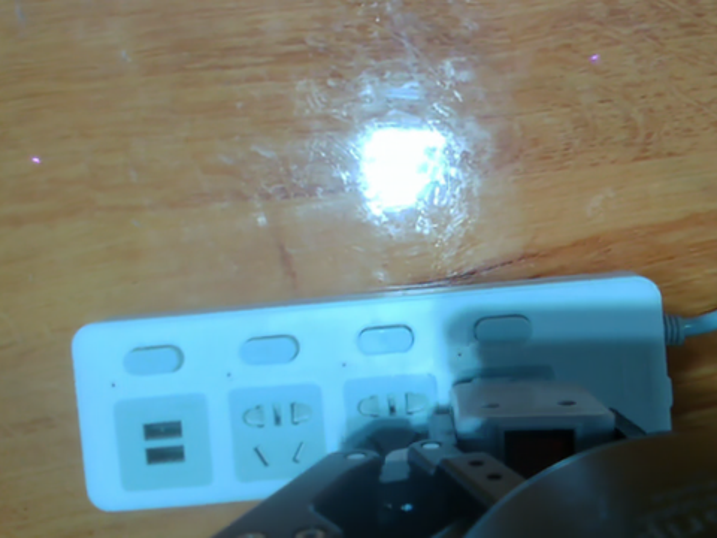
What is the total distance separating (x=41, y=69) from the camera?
285mm

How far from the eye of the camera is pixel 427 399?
9.59 inches

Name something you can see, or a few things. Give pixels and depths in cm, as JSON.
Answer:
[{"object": "strip", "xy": [218, 404], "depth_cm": 25.1}]

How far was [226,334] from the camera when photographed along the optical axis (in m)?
0.249

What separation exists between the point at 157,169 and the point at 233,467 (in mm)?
122

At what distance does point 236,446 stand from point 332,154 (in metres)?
0.119

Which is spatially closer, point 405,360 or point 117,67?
point 405,360

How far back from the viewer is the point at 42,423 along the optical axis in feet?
0.953

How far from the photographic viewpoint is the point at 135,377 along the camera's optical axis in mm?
253

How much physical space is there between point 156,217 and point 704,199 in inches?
8.73

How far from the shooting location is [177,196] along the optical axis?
28.2cm

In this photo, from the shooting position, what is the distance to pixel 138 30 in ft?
0.920

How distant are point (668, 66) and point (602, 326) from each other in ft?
0.361

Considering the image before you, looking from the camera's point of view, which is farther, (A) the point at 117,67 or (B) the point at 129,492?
(A) the point at 117,67

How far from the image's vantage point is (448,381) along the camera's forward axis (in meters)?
0.243

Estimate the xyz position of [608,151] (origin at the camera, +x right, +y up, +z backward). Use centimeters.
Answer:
(10.0, 4.7, -26.5)

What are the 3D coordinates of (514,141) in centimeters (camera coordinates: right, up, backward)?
(6.3, 5.1, -26.9)
